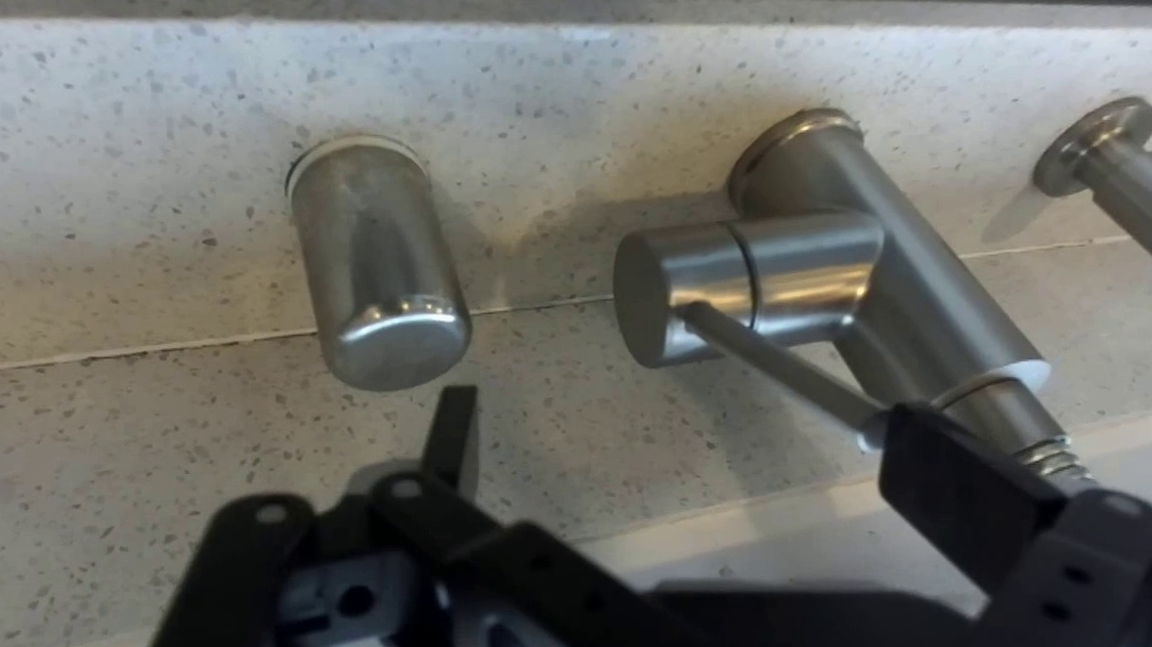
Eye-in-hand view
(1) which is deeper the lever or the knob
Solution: The knob, by depth.
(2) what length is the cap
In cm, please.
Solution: around 7.8 cm
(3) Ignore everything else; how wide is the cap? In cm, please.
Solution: Best guess: 4.1 cm.
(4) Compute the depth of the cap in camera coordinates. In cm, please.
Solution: Looks like 20.6 cm.
